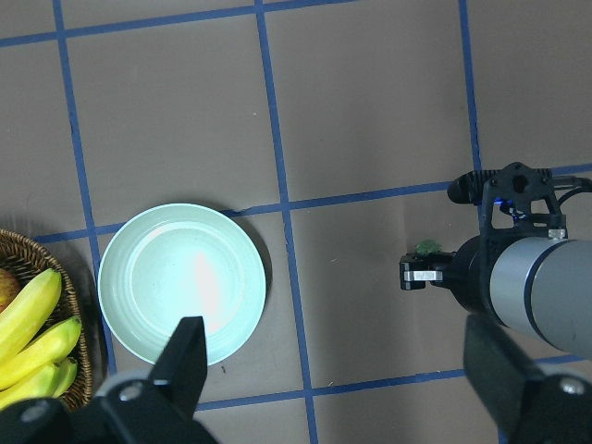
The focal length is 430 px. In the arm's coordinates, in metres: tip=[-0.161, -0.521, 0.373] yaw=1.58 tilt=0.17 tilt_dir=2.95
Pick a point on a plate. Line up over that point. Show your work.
Plate: at (179, 261)
Spot straight below the gripper: (310, 238)
Error right in the picture ≈ -0.158 m
Error up in the picture ≈ -0.025 m
Picture right, in the arm's axes = (cos(yaw), sin(yaw)) = (cos(1.58), sin(1.58)) = (-0.009, 1.000)
Picture up, in the arm's axes = (-sin(yaw), cos(yaw)) = (-1.000, -0.009)
Move = error right * picture right + error up * picture up = -0.158 * (-0.009, 1.000) + (-0.025) * (-1.000, -0.009) = (0.026, -0.158) m
New position = tip + move = (-0.161, -0.521) + (0.026, -0.158) = (-0.135, -0.679) m
Length of the move = sqrt(0.026^2 + (-0.158)^2) = 0.160 m
Lined up before moving (within 0.02 m)? 0.160 >= 0.02, so no
